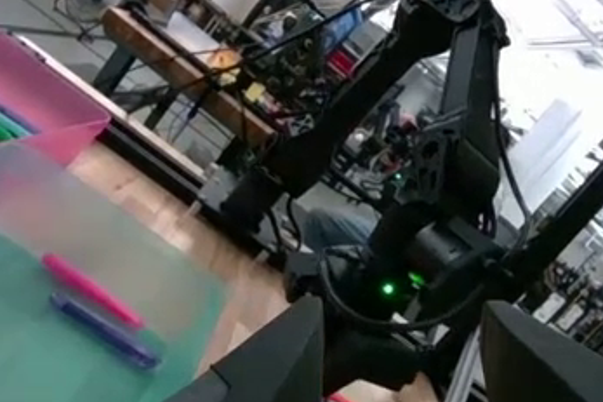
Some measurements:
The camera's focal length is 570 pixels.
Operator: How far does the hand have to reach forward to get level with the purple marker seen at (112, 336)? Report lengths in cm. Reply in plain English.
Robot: The fingertips would draw level with the purple marker seen at (112, 336) after a forward move of 25.6 cm.
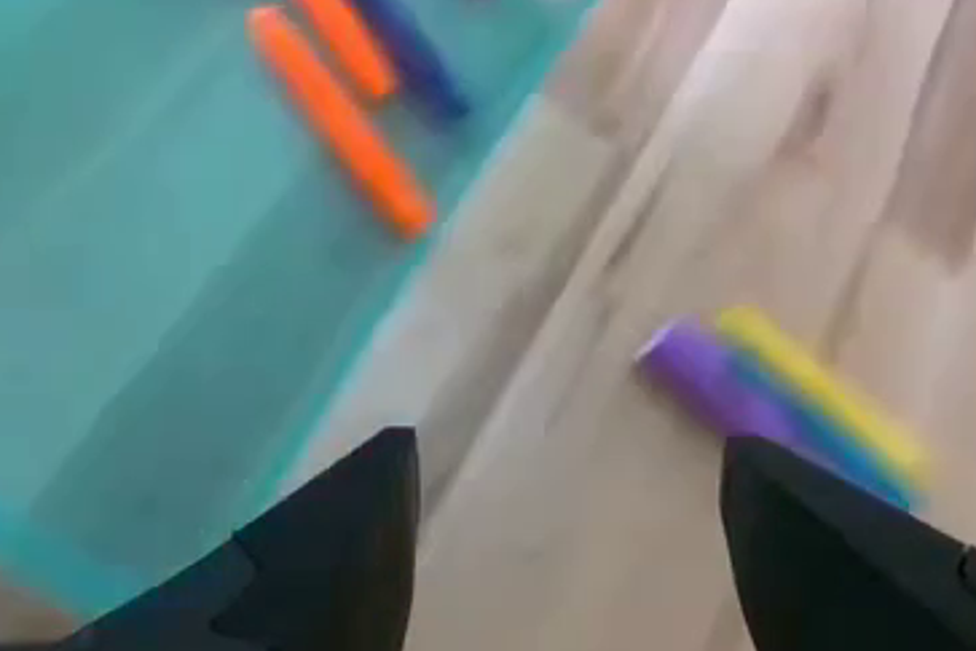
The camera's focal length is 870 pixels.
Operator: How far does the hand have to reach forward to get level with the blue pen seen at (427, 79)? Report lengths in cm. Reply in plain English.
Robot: The fingertips would draw level with the blue pen seen at (427, 79) after a forward move of 19.3 cm.
